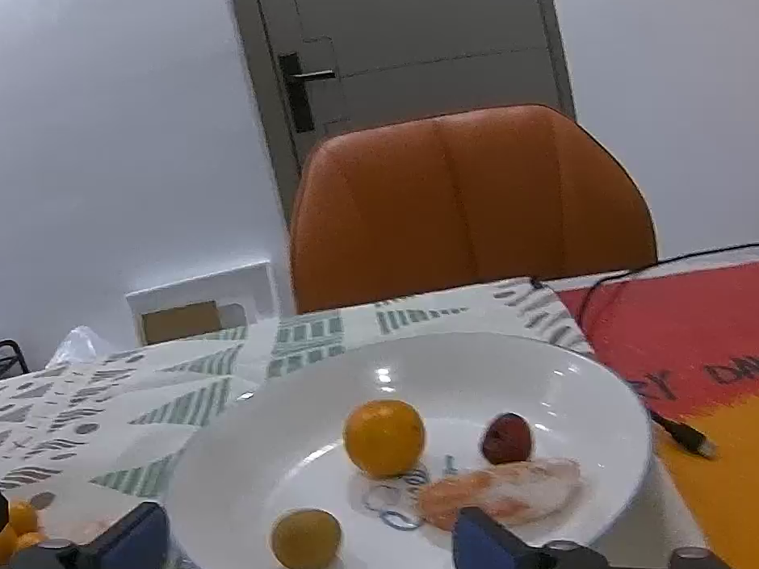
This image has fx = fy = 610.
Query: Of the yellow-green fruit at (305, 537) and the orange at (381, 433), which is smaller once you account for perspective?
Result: The yellow-green fruit.
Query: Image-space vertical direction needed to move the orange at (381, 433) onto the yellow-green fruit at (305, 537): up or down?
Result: Down.
